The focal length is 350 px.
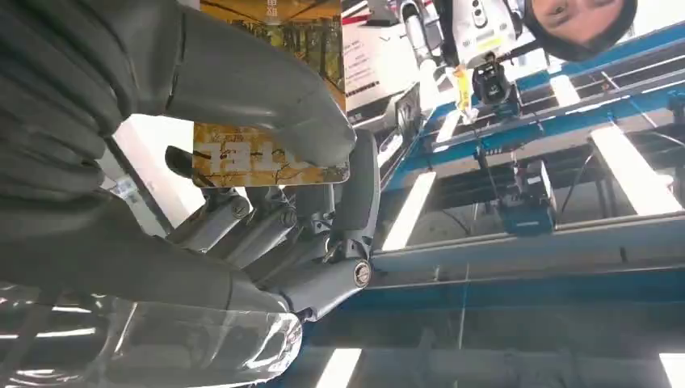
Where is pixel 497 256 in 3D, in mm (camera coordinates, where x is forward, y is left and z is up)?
(2354, -1047, -409)

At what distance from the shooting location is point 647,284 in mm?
1694

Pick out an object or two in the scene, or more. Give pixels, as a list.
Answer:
- yellow patterned card (270, 158)

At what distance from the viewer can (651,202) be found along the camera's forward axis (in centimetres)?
207.1

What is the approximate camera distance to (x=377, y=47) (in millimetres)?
7630

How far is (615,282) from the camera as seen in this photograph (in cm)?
175.5

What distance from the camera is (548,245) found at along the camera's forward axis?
219.0 centimetres

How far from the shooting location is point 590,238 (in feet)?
6.797

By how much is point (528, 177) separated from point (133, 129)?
11.003ft

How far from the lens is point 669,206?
6.496 feet

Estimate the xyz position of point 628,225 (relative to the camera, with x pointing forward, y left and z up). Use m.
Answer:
(1.972, -1.625, -0.166)

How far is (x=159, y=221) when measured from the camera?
3.723m
